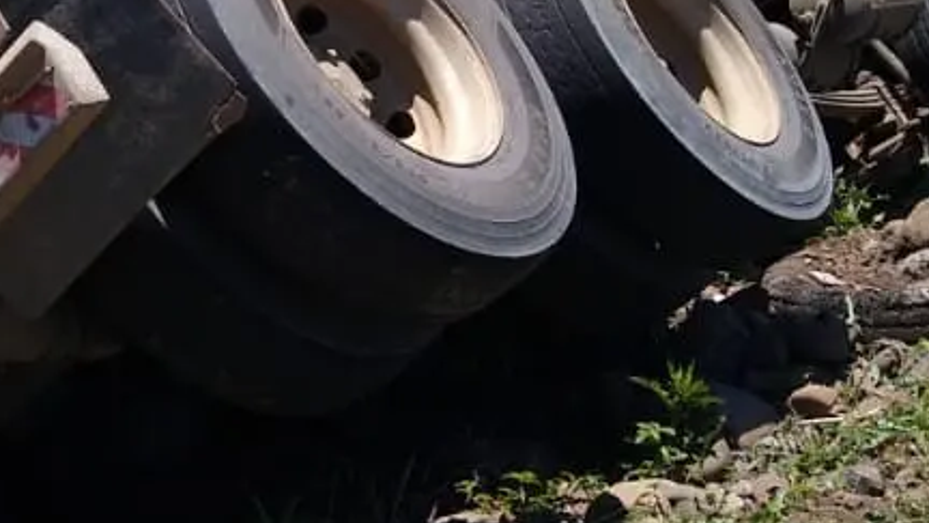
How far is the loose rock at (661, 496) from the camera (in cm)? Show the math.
Endpoints: (607, 491), (702, 496)
Real size ~ 19.8 cm
Size in the image = sqrt((702 - 607)**2 + (496 - 491)**2) = 95 px
Focal length ~ 2270 px
Distance from the camera = focal length * real size / size in the image = 2270 * 19.8 / 95 = 473.1 cm
